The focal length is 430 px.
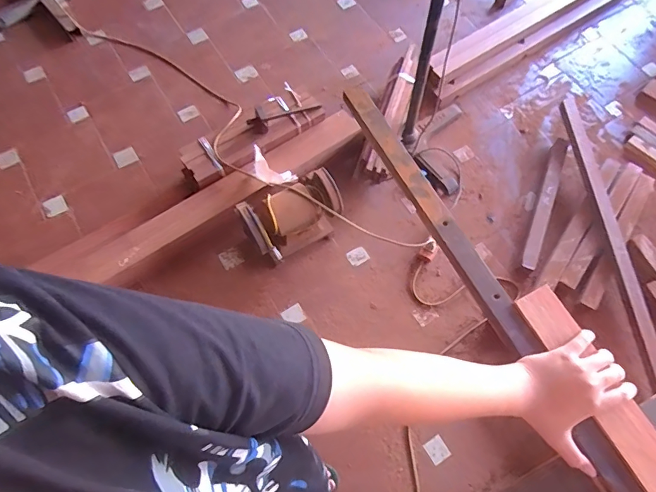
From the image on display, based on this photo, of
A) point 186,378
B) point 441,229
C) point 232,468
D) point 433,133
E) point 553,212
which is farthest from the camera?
point 433,133

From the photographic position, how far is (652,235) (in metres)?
1.611

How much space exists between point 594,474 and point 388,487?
0.885m

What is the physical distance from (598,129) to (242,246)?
1.528 metres

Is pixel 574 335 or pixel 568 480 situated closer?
pixel 568 480

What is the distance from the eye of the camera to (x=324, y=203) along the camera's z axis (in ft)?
4.684

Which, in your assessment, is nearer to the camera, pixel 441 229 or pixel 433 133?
pixel 441 229

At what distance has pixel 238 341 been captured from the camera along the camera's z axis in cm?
26.3

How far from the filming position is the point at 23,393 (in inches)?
7.08

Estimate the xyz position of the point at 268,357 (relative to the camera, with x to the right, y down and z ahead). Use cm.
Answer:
(-3.8, 7.2, 27.4)

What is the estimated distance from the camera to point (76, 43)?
207.4 cm

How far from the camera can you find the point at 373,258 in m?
1.537

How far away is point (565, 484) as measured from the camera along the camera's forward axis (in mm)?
470

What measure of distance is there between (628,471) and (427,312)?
0.967m

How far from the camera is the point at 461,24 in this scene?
2064 mm

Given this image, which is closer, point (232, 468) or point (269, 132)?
point (232, 468)

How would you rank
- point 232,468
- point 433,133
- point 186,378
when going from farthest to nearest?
1. point 433,133
2. point 232,468
3. point 186,378

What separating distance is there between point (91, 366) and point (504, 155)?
180.7cm

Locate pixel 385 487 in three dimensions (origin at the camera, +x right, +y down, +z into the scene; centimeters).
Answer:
(16.9, 71.4, 121.7)

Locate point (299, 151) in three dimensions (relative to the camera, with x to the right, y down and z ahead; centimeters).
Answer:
(-10.2, -33.7, 159.7)

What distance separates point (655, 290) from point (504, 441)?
759 mm

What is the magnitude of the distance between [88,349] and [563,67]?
227.7 centimetres

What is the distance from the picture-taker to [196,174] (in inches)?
60.52
